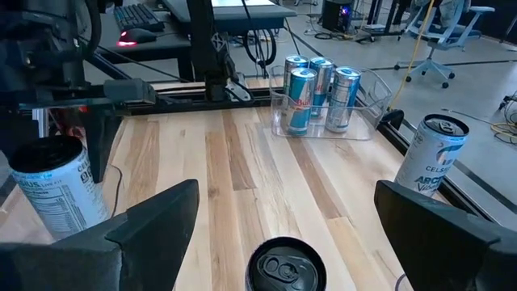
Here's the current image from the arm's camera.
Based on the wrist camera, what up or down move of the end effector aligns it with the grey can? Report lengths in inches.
down: 3.4
